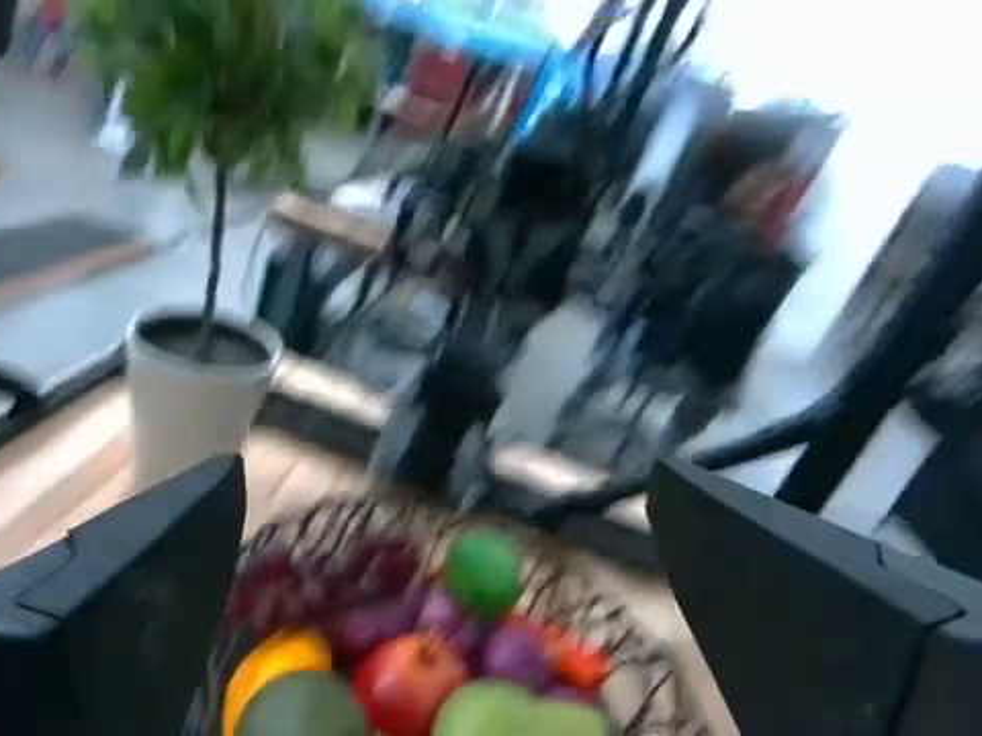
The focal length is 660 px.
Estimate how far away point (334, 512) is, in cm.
49.8
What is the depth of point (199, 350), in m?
0.600
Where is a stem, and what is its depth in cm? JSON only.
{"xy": [221, 172], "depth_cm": 46.8}
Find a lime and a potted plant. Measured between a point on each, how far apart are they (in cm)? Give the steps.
Lime: at (485, 581), depth ≈ 46.6 cm
Potted plant: at (240, 70), depth ≈ 42.0 cm
Offset across the image ≈ 37.7 cm
Depth offset = 46.6 - 42.0 = 4.6 cm
Total distance = √(offset across the image² + depth offset²) = √(37.7² + 4.6²) = 38.0 cm
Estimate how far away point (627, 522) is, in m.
0.770
